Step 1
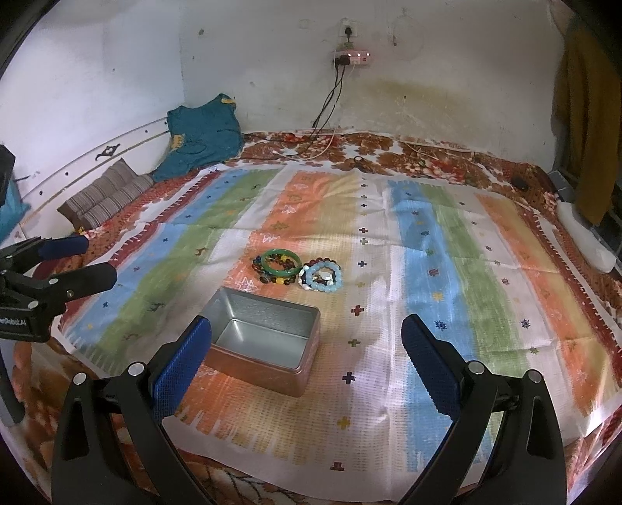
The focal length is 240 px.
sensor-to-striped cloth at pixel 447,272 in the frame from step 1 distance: 408 mm
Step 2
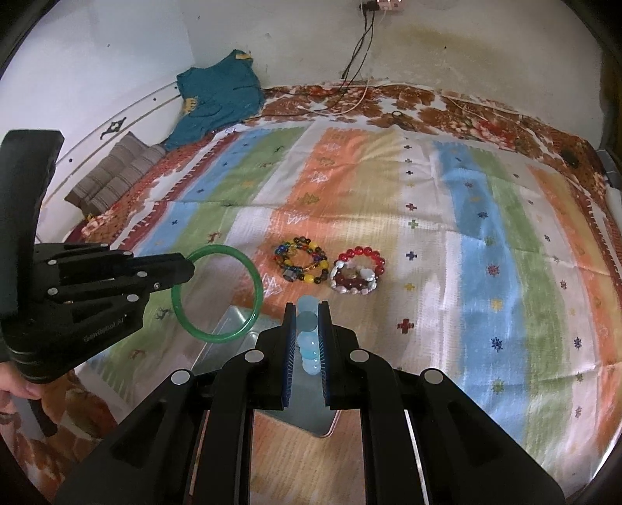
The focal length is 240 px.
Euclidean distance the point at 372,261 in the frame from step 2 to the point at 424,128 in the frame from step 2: 561 mm
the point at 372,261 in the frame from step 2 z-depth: 336 mm
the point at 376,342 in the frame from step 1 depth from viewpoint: 296 mm
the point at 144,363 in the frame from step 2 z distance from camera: 246 mm
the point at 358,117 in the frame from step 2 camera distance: 681 mm
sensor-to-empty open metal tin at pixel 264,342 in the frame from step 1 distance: 310 mm
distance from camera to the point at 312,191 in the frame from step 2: 458 mm
